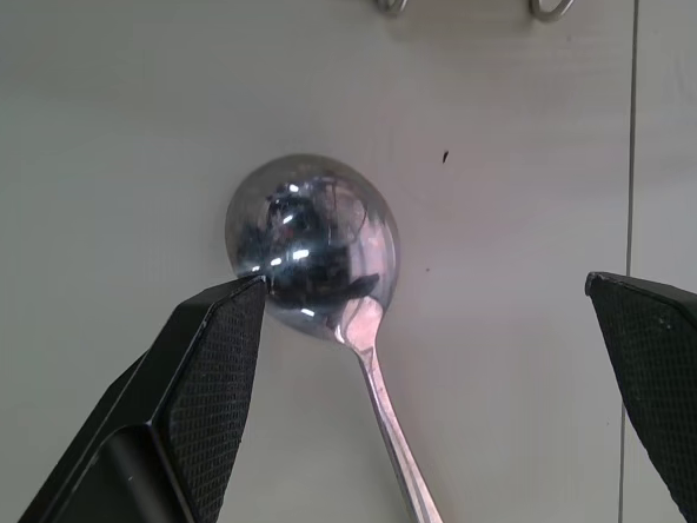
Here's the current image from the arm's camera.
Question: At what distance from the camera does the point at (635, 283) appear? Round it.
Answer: About 9cm

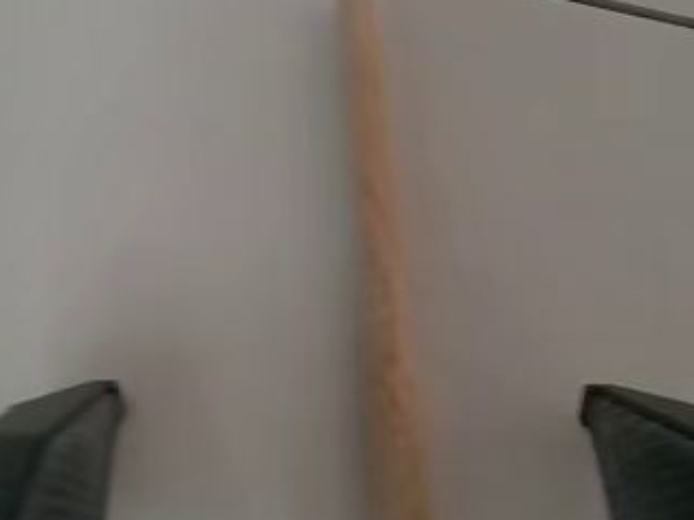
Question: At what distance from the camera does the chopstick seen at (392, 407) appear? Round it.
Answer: About 10cm

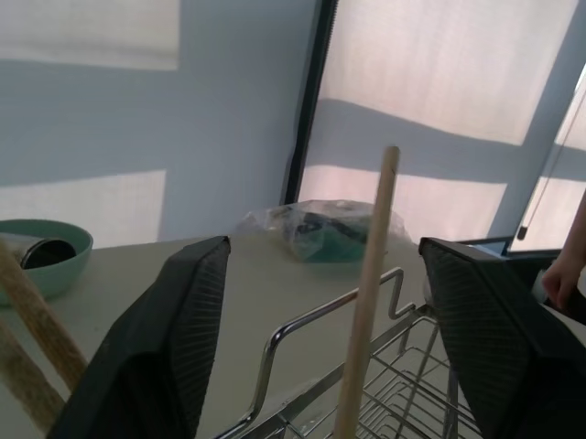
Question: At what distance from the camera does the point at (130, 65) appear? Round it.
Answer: About 64cm

